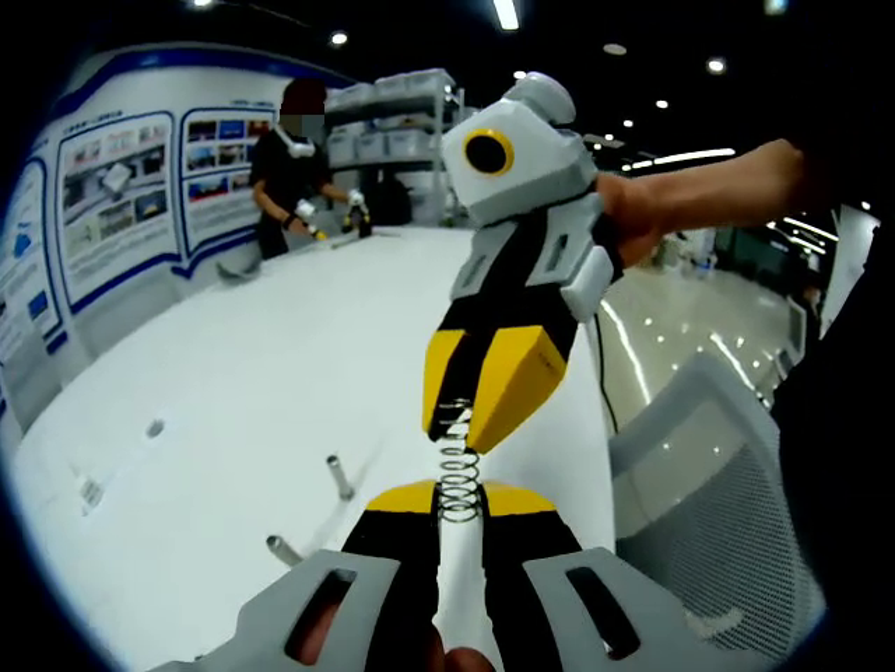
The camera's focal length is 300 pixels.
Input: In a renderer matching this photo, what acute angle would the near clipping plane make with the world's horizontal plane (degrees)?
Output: 61
